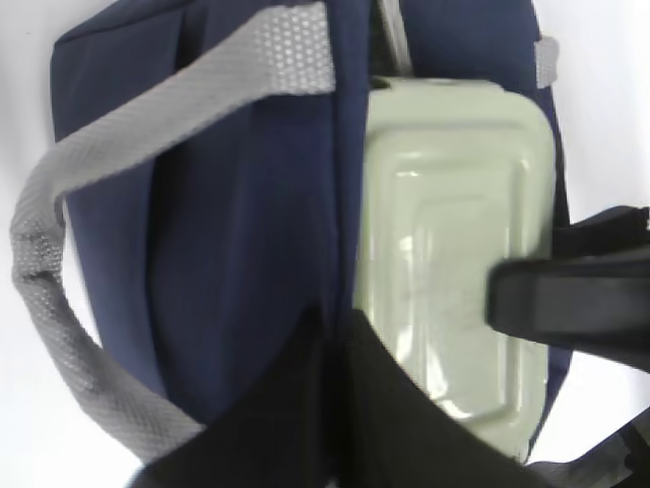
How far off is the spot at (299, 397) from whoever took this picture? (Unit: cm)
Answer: 8 cm
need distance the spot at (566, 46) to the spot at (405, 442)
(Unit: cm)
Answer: 41 cm
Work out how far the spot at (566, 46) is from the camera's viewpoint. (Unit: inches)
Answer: 16 in
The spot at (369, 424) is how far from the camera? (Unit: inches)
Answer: 3 in
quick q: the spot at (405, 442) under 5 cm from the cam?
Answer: Nope
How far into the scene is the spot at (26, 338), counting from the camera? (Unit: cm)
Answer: 29 cm
